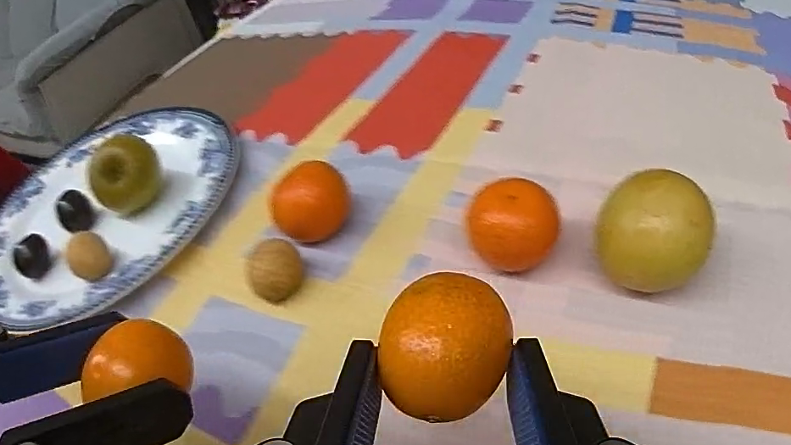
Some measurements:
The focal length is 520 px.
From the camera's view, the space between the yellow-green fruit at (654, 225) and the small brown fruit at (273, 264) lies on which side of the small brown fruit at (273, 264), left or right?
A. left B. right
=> B.
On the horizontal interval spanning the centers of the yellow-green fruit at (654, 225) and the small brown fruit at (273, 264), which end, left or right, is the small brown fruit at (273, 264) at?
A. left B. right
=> A.
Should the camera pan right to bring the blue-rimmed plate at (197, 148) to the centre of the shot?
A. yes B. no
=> B.
